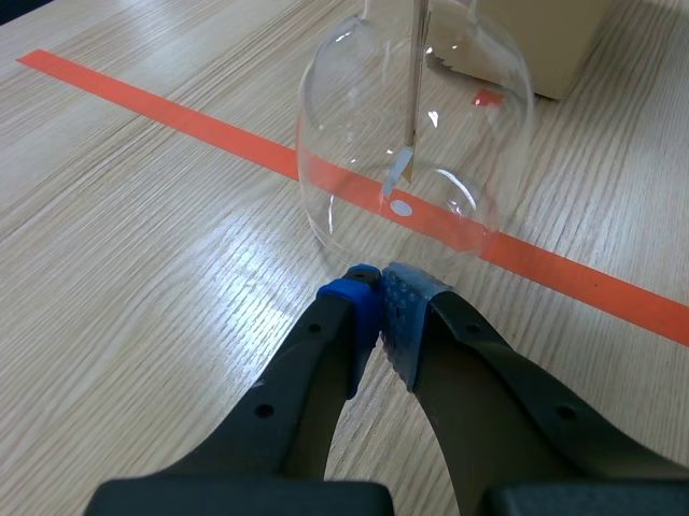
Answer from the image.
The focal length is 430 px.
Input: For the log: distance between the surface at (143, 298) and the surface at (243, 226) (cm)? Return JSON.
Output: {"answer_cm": 5.7}
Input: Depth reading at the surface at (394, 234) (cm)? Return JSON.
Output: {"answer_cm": 20.5}
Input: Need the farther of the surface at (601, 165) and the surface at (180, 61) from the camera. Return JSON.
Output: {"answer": "surface at (180, 61)"}
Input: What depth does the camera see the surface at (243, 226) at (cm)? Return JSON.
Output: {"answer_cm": 21.1}
